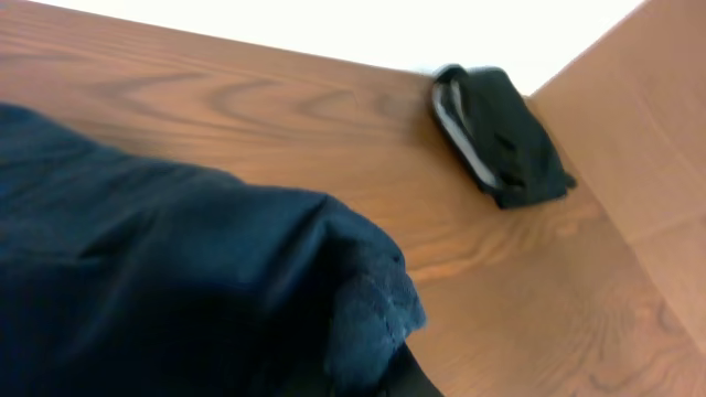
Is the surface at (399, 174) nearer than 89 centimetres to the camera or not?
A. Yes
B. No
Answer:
A. Yes
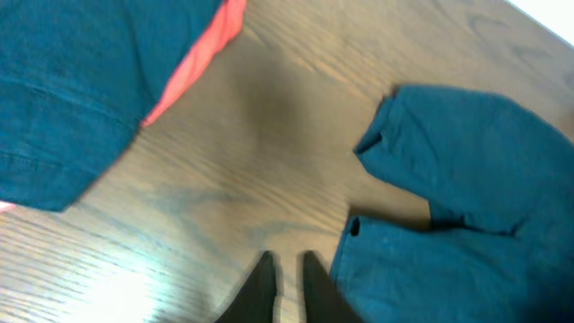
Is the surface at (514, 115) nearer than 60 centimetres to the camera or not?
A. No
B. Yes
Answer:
B. Yes
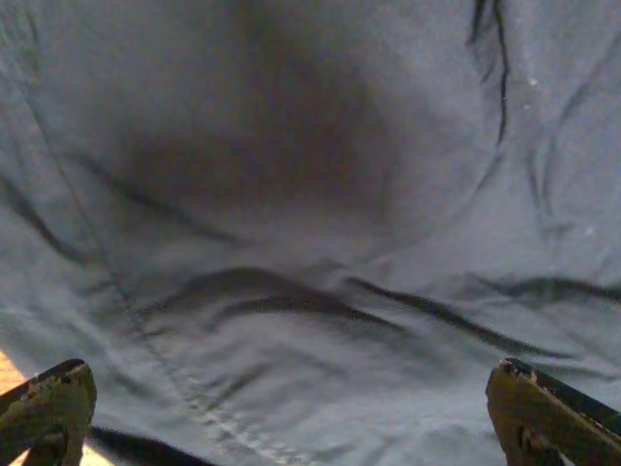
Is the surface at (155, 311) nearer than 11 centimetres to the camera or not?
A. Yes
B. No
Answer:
B. No
